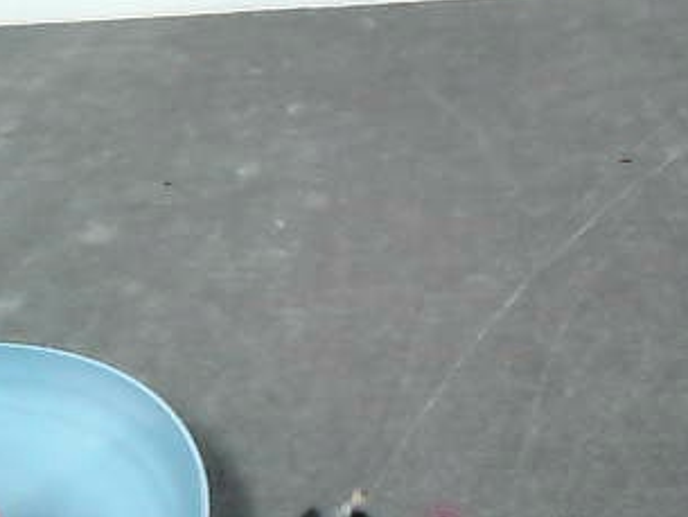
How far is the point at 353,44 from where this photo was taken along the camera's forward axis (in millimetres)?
676

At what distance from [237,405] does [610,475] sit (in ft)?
0.414

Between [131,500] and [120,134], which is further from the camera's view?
[120,134]

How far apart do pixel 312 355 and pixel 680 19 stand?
419 millimetres

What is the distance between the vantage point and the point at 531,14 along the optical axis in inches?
27.65

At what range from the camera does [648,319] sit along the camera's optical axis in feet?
1.230

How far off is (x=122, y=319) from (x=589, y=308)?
0.181 metres

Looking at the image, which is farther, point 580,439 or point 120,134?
point 120,134

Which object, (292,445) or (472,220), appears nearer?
(292,445)

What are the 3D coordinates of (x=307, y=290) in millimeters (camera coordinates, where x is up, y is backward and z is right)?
(-13, -411, -15)

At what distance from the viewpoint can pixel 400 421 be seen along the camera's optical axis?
0.335 metres

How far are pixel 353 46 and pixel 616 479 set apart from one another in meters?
0.427

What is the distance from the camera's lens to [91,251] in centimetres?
45.2

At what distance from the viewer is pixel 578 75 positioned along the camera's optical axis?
0.597 metres

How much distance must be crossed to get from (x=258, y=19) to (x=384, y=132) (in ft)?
0.761

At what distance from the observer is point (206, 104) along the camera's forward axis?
59.9 centimetres

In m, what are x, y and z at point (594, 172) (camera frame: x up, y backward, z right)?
(0.040, -0.485, 0.118)

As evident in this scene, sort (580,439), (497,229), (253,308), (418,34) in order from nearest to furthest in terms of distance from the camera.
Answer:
(580,439) < (253,308) < (497,229) < (418,34)

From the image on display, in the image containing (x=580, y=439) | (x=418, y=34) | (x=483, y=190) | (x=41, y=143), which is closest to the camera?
(x=580, y=439)

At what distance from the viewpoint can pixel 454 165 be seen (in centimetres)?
50.3

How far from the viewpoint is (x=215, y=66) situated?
0.659 metres

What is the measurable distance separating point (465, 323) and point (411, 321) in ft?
0.067

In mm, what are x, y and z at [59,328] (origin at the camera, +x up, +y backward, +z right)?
(-28, -399, -112)
